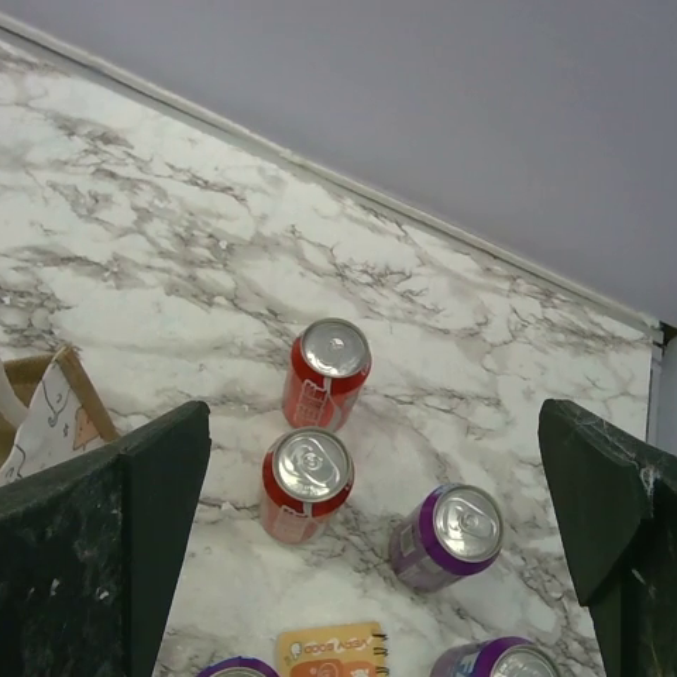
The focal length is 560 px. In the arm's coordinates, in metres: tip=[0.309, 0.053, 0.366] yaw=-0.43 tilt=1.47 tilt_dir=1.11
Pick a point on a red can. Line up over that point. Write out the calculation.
Red can: pixel (330, 356)
Spot straight below the gripper: (275, 608)
Gap right in the image: about 0.017 m
Gap up in the image: about 0.163 m
Image right, in the arm's axes = (cos(yaw), sin(yaw)) = (cos(-0.43), sin(-0.43)) = (0.909, -0.417)
Image up, in the arm's axes = (-sin(yaw), cos(yaw)) = (0.417, 0.909)
Move = gap right * image right + gap up * image up = 0.017 * (0.909, -0.417) + 0.163 * (0.417, 0.909) = (0.083, 0.141) m
New position = tip + move = (0.309, 0.053) + (0.083, 0.141) = (0.392, 0.194) m
Length of the move = sqrt(0.083^2 + 0.141^2) = 0.164 m
Lined up before the move (within 0.02 m)? 0.164 >= 0.02, so no
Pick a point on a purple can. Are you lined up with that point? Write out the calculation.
Purple can: pixel (446, 542)
Spot straight below the gripper: (275, 608)
Gap right in the image: about 0.103 m
Gap up in the image: about 0.029 m
Image right, in the arm's axes = (cos(yaw), sin(yaw)) = (cos(-0.43), sin(-0.43)) = (0.909, -0.417)
Image up, in the arm's axes = (-sin(yaw), cos(yaw)) = (0.417, 0.909)
Move = gap right * image right + gap up * image up = 0.103 * (0.909, -0.417) + 0.029 * (0.417, 0.909) = (0.106, -0.017) m
New position = tip + move = (0.309, 0.053) + (0.106, -0.017) = (0.415, 0.036) m
Length of the move = sqrt(0.106^2 + (-0.017)^2) = 0.107 m
Lined up (within 0.02 m)? 0.107 >= 0.02, so no
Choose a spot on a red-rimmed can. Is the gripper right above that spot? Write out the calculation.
Red-rimmed can: pixel (308, 466)
Spot straight below the gripper: (275, 608)
Gap right in the image: about 0.006 m
Gap up in the image: about 0.074 m
Image right, in the arm's axes = (cos(yaw), sin(yaw)) = (cos(-0.43), sin(-0.43)) = (0.909, -0.417)
Image up, in the arm's axes = (-sin(yaw), cos(yaw)) = (0.417, 0.909)
Move = gap right * image right + gap up * image up = 0.006 * (0.909, -0.417) + 0.074 * (0.417, 0.909) = (0.036, 0.065) m
New position = tip + move = (0.309, 0.053) + (0.036, 0.065) = (0.345, 0.118) m
Length of the move = sqrt(0.036^2 + 0.065^2) = 0.074 m
Lined up (within 0.02 m)? 0.074 >= 0.02, so no
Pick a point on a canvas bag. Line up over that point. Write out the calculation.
Canvas bag: pixel (26, 415)
Spot straight below the gripper: (275, 608)
Gap right in the image: about -0.158 m
Gap up in the image: about 0.073 m
Image right, in the arm's axes = (cos(yaw), sin(yaw)) = (cos(-0.43), sin(-0.43)) = (0.909, -0.417)
Image up, in the arm's axes = (-sin(yaw), cos(yaw)) = (0.417, 0.909)
Move = gap right * image right + gap up * image up = -0.158 * (0.909, -0.417) + 0.073 * (0.417, 0.909) = (-0.113, 0.132) m
New position = tip + move = (0.309, 0.053) + (-0.113, 0.132) = (0.196, 0.185) m
Length of the move = sqrt((-0.113)^2 + 0.132^2) = 0.174 m
Lined up before the move (within 0.02 m)? 0.174 >= 0.02, so no
